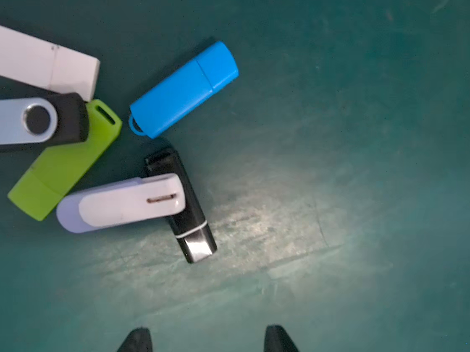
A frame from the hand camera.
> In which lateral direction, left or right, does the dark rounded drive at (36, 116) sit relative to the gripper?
left
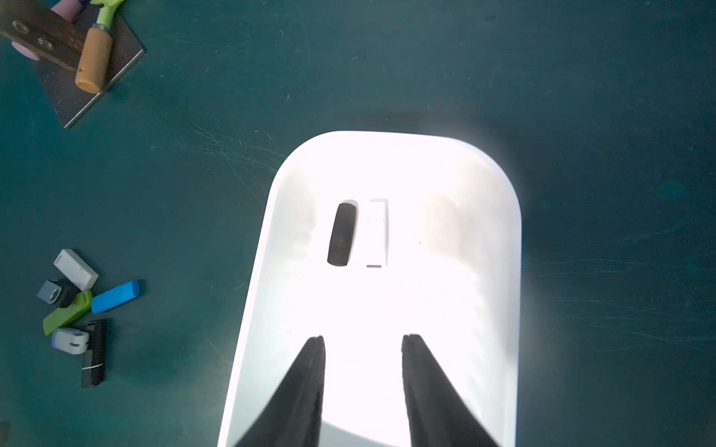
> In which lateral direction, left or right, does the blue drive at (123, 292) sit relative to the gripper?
left
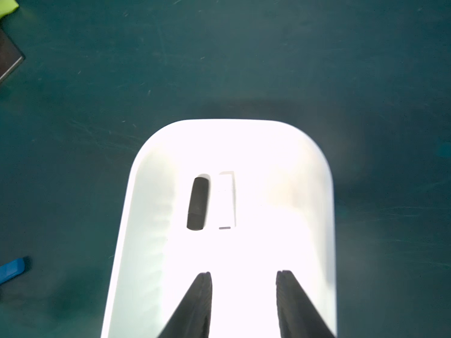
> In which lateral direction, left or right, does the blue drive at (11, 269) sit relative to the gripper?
left
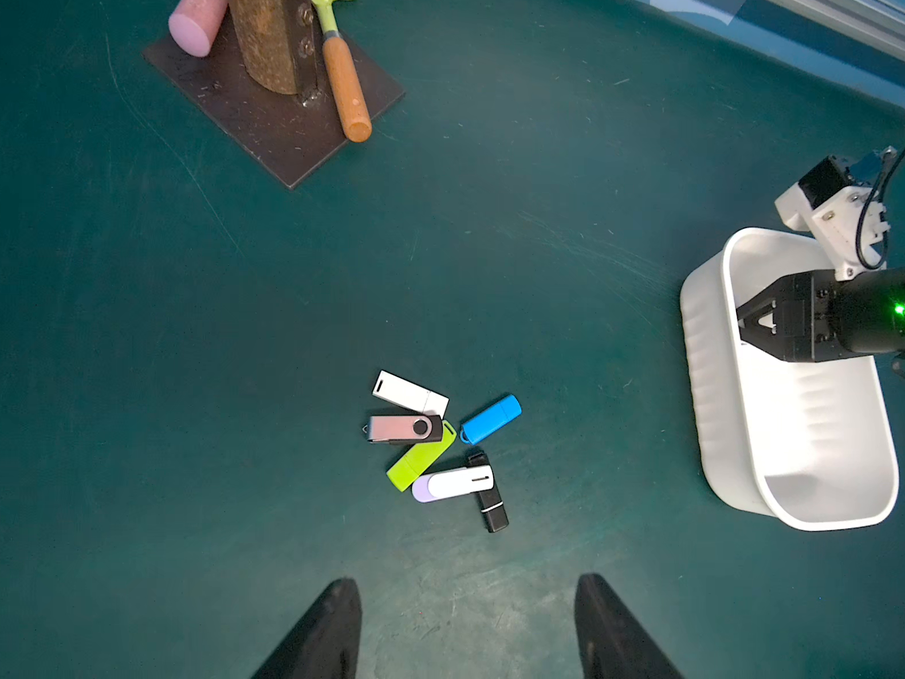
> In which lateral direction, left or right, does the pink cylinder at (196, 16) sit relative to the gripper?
left
